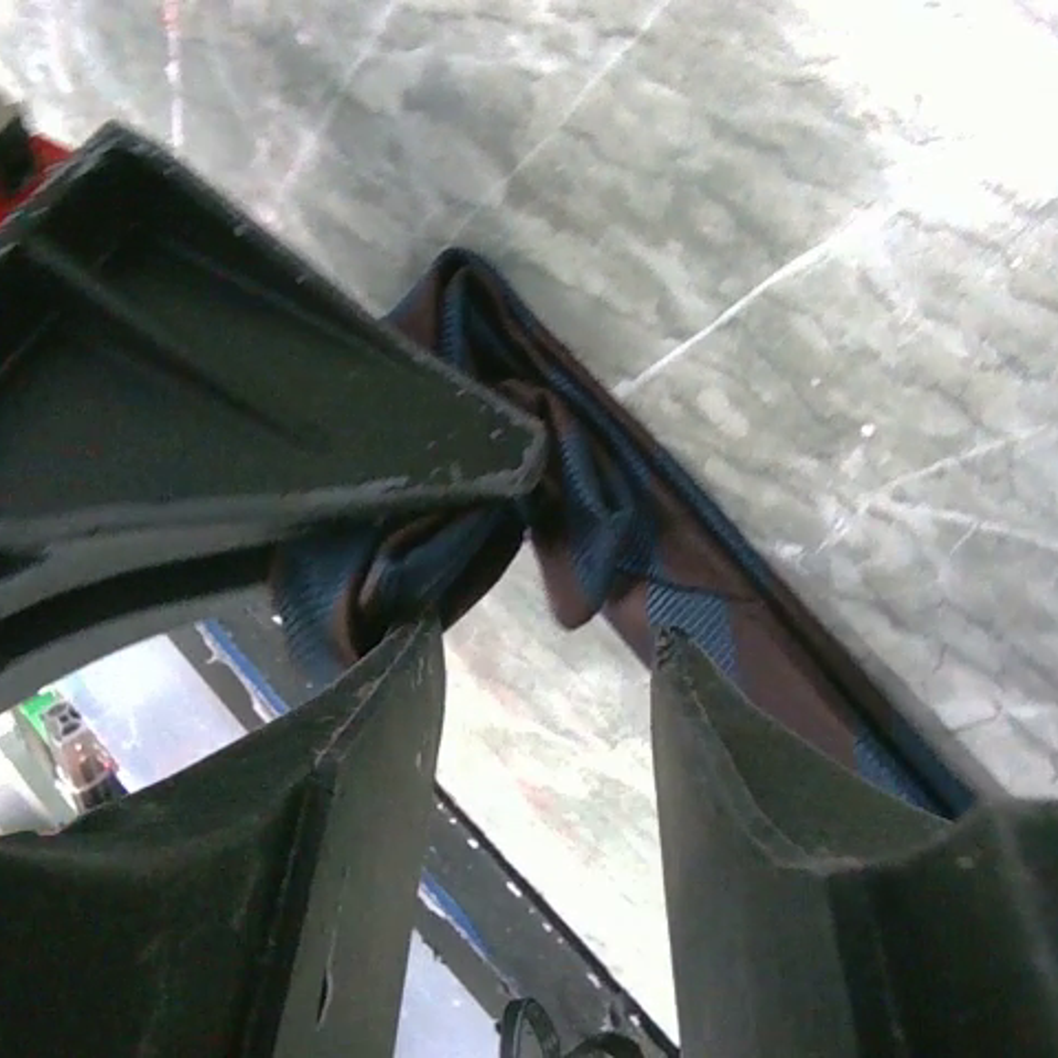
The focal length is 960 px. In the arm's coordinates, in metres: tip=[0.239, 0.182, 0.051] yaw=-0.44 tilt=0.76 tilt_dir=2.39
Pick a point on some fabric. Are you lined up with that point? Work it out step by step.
Fabric: at (649, 560)
Spot straight below the gripper: (682, 539)
Offset right in the picture ≈ -0.006 m
Offset up in the picture ≈ -0.007 m
Picture right, in the arm's axes = (cos(yaw), sin(yaw)) = (cos(-0.44), sin(-0.44)) = (0.905, -0.426)
Picture up, in the arm's axes = (-sin(yaw), cos(yaw)) = (0.426, 0.905)
Move = offset right × picture right + offset up × picture up = -0.006 × (0.905, -0.426) + (-0.007) × (0.426, 0.905) = (-0.008, -0.004) m
Goal = tip + move = (0.239, 0.182) + (-0.008, -0.004) = (0.231, 0.178) m
Distance to move = √((-0.008)² + (-0.004)²) = 0.009 m
Lined up (within 0.02 m)? 0.009 < 0.02, so yes
